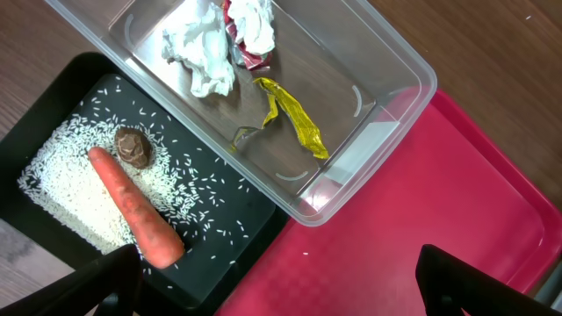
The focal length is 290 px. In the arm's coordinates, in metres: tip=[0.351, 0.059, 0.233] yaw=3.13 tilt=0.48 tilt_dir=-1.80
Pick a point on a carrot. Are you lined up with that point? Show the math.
Carrot: pixel (136, 211)
Where the gripper would land: (257, 188)
Error right in the image ~ -0.127 m
Error up in the image ~ -0.020 m
Image right, in the arm's axes = (cos(yaw), sin(yaw)) = (cos(3.13), sin(3.13)) = (-1.000, 0.012)
Image up, in the arm's axes = (-sin(yaw), cos(yaw)) = (-0.012, -1.000)
Move = error right * image right + error up * image up = -0.127 * (-1.000, 0.012) + (-0.020) * (-0.012, -1.000) = (0.127, 0.018) m
New position = tip + move = (0.351, 0.059) + (0.127, 0.018) = (0.478, 0.077) m
Length of the move = sqrt(0.127**2 + 0.018**2) = 0.128 m
Lined up (within 0.02 m)? 0.128 >= 0.02, so no
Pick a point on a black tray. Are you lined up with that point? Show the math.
Black tray: pixel (53, 96)
Where the gripper would land: (257, 188)
Error right in the image ~ -0.207 m
Error up in the image ~ 0.095 m
Image right, in the arm's axes = (cos(yaw), sin(yaw)) = (cos(3.13), sin(3.13)) = (-1.000, 0.012)
Image up, in the arm's axes = (-sin(yaw), cos(yaw)) = (-0.012, -1.000)
Move = error right * image right + error up * image up = -0.207 * (-1.000, 0.012) + 0.095 * (-0.012, -1.000) = (0.206, -0.097) m
New position = tip + move = (0.351, 0.059) + (0.206, -0.097) = (0.557, -0.038) m
Length of the move = sqrt(0.206**2 + (-0.097)**2) = 0.228 m
Lined up (within 0.02 m)? 0.228 >= 0.02, so no
